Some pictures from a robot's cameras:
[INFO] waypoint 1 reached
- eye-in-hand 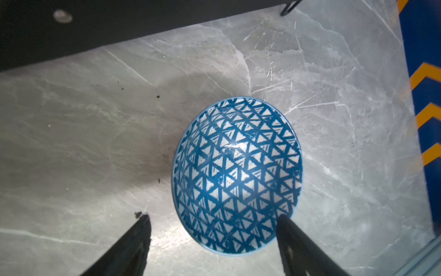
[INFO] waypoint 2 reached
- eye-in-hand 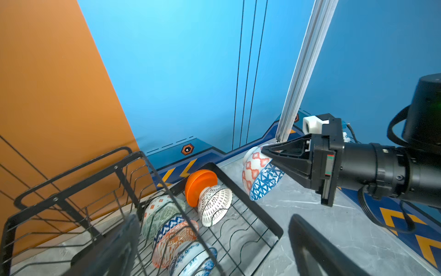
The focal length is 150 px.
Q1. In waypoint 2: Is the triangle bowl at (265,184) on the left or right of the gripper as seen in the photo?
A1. Right.

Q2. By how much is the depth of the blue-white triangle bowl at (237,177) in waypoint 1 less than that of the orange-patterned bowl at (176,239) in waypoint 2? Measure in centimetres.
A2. 16.7 cm.

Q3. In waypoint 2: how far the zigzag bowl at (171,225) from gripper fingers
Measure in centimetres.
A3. About 29.9 cm.

